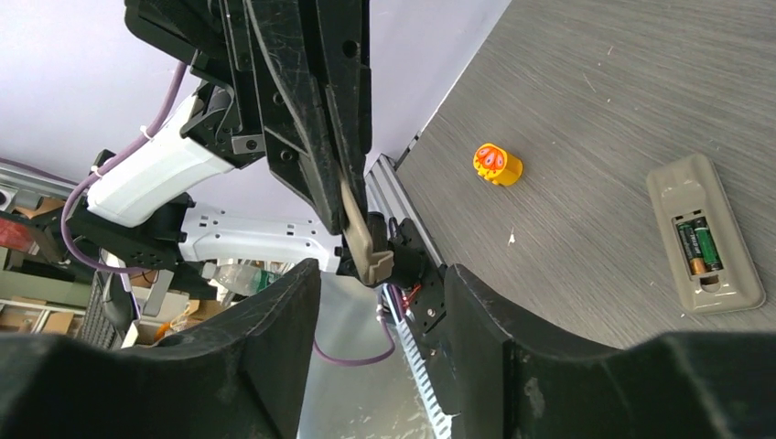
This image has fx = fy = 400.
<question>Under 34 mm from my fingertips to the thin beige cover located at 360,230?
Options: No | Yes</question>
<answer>Yes</answer>
